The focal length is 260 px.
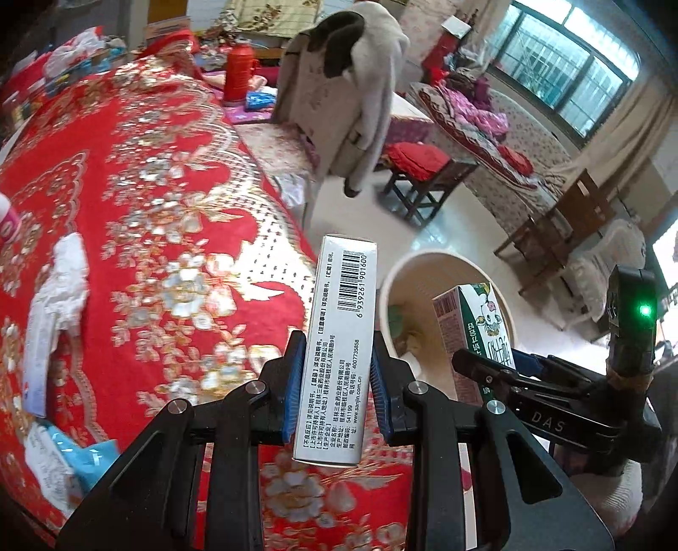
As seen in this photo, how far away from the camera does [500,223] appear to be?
73.51 inches

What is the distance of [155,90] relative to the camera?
0.386 m

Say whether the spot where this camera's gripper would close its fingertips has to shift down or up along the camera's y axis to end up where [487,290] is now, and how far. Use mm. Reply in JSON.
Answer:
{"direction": "up", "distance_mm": 24}

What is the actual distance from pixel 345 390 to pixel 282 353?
0.429 feet

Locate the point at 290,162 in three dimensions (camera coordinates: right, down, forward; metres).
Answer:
(-0.147, -0.375, 0.786)

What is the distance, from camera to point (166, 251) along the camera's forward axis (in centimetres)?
22.8

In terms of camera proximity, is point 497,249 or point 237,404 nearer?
point 237,404

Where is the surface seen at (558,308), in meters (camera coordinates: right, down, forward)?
(1.876, 0.266, 1.596)

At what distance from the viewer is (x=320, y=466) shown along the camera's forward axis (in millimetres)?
172

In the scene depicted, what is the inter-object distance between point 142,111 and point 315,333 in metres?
0.590

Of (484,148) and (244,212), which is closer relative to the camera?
(244,212)

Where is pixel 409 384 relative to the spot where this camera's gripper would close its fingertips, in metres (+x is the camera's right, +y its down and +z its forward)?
(0.025, 0.001, -0.051)

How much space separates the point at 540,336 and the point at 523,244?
30.74 inches

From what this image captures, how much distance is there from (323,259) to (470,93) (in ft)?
9.046

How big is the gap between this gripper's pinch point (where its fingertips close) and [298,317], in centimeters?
11.0

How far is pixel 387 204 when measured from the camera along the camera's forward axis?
1537 millimetres

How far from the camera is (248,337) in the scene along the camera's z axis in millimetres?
213

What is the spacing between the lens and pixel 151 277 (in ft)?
0.689

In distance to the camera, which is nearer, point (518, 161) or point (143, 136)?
point (143, 136)

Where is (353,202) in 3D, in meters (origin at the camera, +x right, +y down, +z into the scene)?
(0.103, -0.430, 1.461)

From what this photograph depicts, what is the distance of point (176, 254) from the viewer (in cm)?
23.0

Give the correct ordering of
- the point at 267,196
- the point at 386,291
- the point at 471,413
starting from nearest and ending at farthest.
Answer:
the point at 471,413, the point at 267,196, the point at 386,291

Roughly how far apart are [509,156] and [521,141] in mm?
483

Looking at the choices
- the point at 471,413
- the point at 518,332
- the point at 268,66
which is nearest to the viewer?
the point at 471,413

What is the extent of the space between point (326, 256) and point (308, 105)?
87.7 centimetres

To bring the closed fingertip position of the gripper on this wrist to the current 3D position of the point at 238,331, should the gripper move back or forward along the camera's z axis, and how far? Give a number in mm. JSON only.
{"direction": "forward", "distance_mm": 82}

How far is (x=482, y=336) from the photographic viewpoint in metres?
0.170
